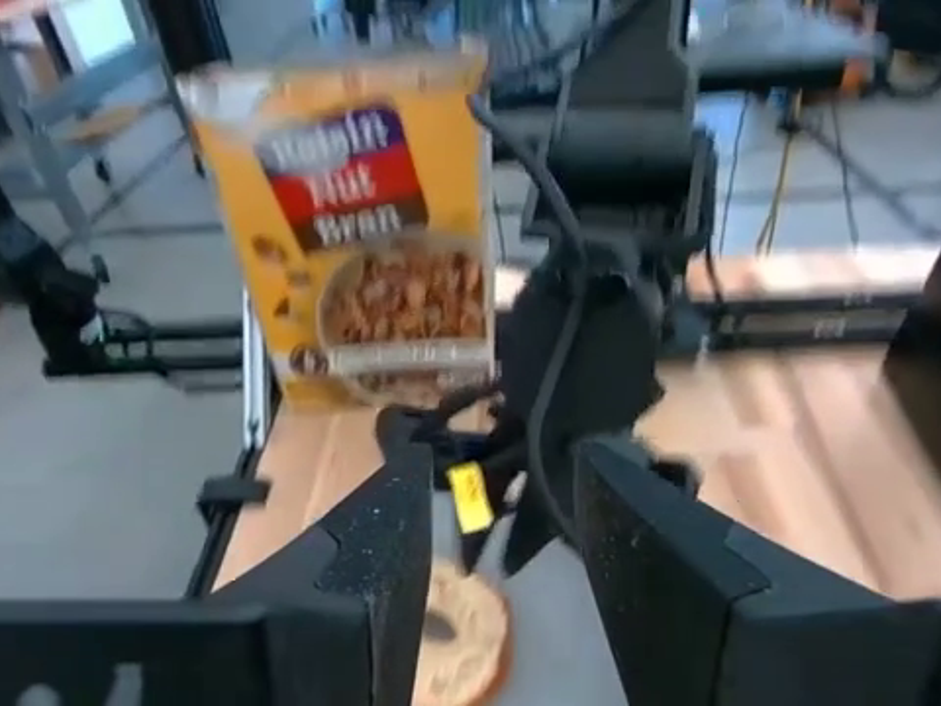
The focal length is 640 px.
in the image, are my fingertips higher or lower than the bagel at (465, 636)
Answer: Higher.
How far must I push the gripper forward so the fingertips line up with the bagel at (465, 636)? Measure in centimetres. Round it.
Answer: About 22cm.
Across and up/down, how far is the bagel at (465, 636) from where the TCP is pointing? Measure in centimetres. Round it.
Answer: Left 0cm, down 25cm.
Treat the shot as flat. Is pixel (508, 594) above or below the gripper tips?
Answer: Below.
